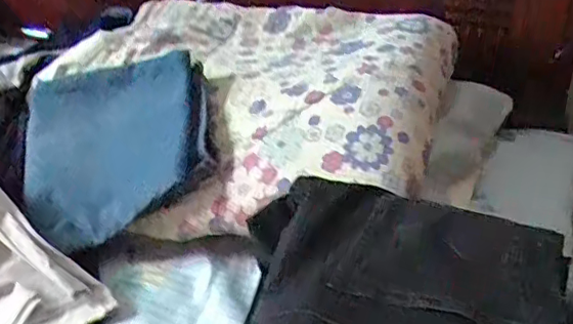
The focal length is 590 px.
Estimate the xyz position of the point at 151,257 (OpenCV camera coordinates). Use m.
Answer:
(-0.161, 0.114, 0.708)

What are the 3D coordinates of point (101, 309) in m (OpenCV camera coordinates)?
(-0.195, 0.155, 0.625)

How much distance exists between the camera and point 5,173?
0.714 metres

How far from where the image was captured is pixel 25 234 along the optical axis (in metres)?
0.655

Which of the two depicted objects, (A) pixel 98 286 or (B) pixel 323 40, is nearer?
(A) pixel 98 286

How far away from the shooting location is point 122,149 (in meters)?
0.692

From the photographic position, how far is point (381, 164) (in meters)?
0.618

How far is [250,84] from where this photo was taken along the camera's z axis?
728mm

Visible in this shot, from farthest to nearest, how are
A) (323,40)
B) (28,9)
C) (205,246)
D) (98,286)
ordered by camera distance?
(28,9), (323,40), (205,246), (98,286)

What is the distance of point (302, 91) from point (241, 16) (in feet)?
0.819

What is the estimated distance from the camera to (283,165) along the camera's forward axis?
2.115 feet

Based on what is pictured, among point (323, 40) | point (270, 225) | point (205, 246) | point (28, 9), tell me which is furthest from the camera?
point (28, 9)

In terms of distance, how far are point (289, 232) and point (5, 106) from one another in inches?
18.37

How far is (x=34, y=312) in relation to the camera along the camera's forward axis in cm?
61.6

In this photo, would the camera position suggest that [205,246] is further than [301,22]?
No

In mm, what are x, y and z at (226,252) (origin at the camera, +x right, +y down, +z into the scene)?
(-71, 107, 704)

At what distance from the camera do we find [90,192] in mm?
693

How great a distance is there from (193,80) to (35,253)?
0.882ft

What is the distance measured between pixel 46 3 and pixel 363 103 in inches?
33.27

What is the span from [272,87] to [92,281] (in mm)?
299

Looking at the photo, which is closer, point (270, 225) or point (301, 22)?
point (270, 225)

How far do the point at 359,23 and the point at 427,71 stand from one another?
0.136 metres

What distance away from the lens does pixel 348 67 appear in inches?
28.66
